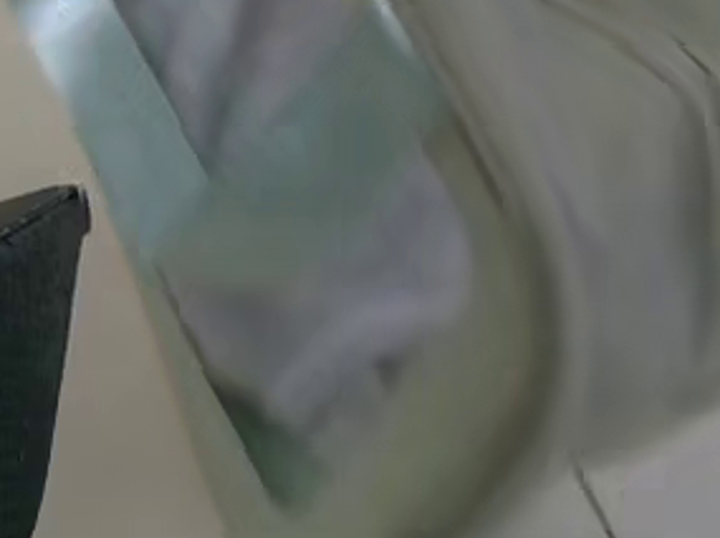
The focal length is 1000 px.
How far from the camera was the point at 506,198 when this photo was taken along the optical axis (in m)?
0.133

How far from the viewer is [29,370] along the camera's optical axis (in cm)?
8.5

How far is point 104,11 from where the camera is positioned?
24.5 cm

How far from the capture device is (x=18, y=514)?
0.083m

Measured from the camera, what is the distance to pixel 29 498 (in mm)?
85

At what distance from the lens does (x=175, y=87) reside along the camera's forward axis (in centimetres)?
22.8

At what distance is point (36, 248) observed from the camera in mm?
87

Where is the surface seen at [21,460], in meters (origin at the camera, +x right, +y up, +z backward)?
(-0.028, -0.016, -0.083)

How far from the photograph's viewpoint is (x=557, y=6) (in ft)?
0.494

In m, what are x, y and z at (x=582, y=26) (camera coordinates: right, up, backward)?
(0.034, 0.037, -0.150)

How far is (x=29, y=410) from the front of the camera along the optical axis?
8.5 cm
